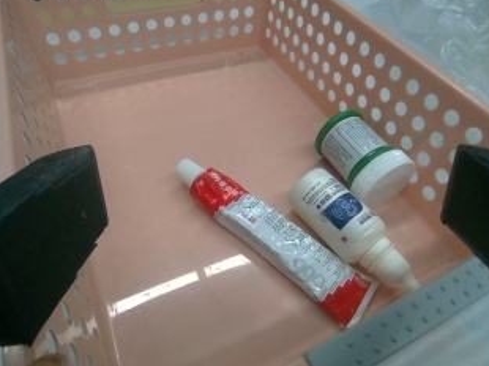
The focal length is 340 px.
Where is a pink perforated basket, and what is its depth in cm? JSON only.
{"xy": [212, 81], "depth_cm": 29.9}
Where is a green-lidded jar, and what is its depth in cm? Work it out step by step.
Position in the image: (374, 166)
Edge pixels: (327, 121), (397, 192)
Size in the image = sqrt((397 - 327)^2 + (192 - 121)^2) = 100 px
Physical size: about 6.3 cm
Distance from the camera = focal length * physical size / size in the image = 340 * 6.3 / 100 = 21.4 cm
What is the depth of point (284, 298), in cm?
18.1
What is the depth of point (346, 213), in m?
0.182
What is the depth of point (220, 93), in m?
0.288
